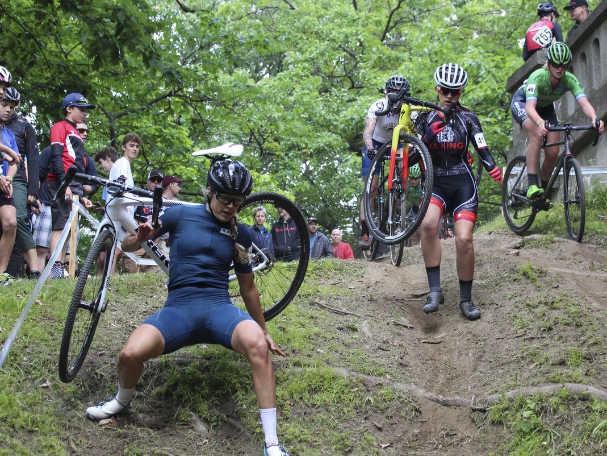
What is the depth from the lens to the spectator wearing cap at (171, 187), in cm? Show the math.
Opposite edges: (171, 175), (171, 200)
Physical size across the line of sight ≈ 29.3 cm
Apparent size = 200 − 175 = 25 px
Focal length ≈ 710 px
Distance from the camera = focal length × physical size / apparent size = 710 × 29.3 / 25 = 832.1 cm
